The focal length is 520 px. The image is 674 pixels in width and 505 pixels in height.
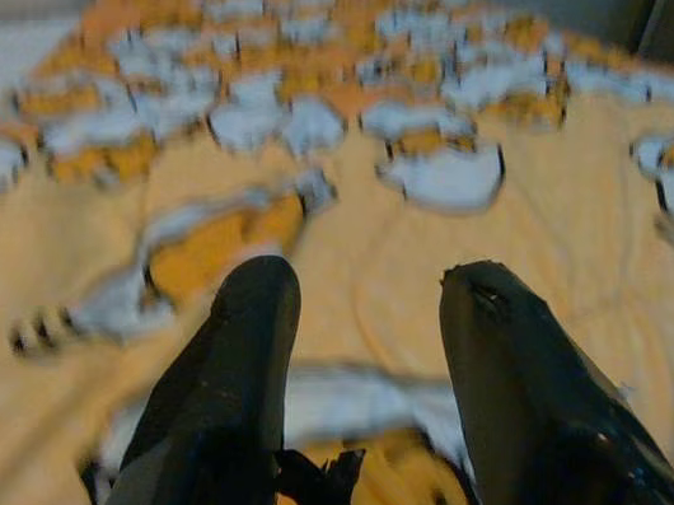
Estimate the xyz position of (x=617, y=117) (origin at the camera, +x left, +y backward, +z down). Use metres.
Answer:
(-0.343, -0.636, -0.165)

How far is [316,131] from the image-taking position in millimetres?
585

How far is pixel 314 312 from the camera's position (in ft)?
1.153

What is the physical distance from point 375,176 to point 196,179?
0.554 ft

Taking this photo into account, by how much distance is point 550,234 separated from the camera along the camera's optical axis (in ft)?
1.436

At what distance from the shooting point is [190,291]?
354mm

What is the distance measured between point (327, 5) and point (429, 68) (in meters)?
0.431

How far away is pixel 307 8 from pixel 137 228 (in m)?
0.835

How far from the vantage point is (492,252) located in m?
0.417

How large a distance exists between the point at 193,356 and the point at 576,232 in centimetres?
43.3

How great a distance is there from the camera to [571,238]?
1.422 feet

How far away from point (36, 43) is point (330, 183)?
742mm

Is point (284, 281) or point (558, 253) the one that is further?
point (558, 253)

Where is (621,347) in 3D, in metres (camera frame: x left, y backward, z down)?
(-0.191, -0.351, 0.064)

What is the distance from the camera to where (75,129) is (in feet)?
1.868

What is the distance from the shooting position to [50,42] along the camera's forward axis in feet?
2.977

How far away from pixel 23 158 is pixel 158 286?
28.6 cm

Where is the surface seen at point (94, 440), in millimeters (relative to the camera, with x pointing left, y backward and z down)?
(126, -268, 98)

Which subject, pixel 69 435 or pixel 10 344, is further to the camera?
pixel 10 344

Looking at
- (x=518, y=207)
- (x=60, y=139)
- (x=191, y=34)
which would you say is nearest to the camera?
(x=518, y=207)

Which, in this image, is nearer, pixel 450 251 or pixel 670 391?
pixel 670 391

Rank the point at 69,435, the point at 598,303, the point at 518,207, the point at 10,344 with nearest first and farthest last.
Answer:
the point at 69,435, the point at 10,344, the point at 598,303, the point at 518,207

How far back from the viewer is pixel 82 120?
1.917 ft
